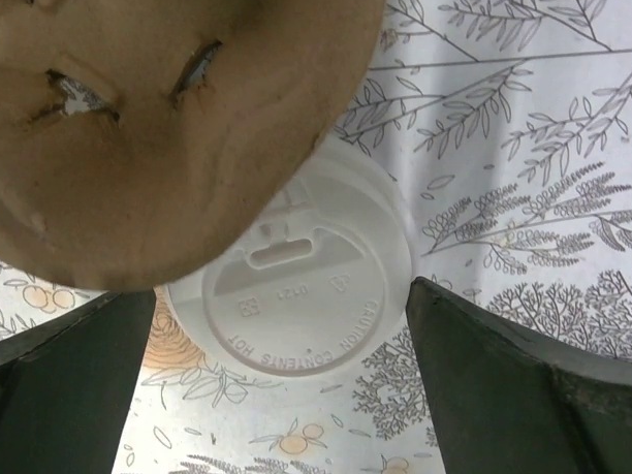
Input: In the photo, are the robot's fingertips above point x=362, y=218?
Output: no
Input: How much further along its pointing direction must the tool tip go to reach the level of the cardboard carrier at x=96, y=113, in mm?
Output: 23
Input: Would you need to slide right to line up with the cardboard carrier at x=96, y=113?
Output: no
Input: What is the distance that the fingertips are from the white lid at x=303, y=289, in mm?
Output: 9
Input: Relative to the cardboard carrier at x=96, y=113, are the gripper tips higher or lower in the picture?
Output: lower
